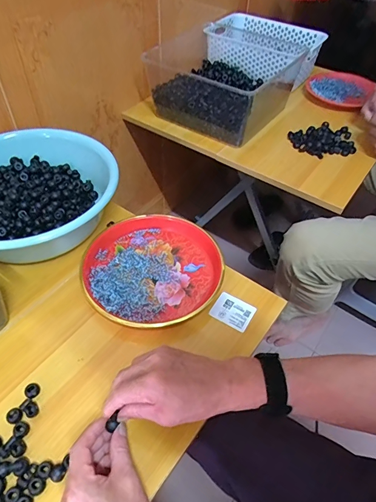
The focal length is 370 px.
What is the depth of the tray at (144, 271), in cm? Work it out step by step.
Endpoints: (80, 271), (224, 271)
True size ≈ 23.3 cm
Apparent size = 224 − 80 = 144 px
Depth = focal length × true size / apparent size = 370 × 23.3 / 144 = 59.9 cm
